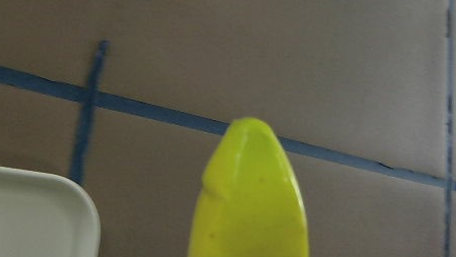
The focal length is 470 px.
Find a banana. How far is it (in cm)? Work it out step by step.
Position in the image: (248, 243)
Opposite edges: (195, 211), (304, 211)
Size in pixels = 304 − 195 = 109 px
Real size ≈ 3.1 cm
Depth = focal length × real size / size in pixels = 470 × 3.1 / 109 = 13.4 cm
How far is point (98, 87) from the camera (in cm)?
30.6
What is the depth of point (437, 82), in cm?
51.6
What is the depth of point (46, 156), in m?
0.284
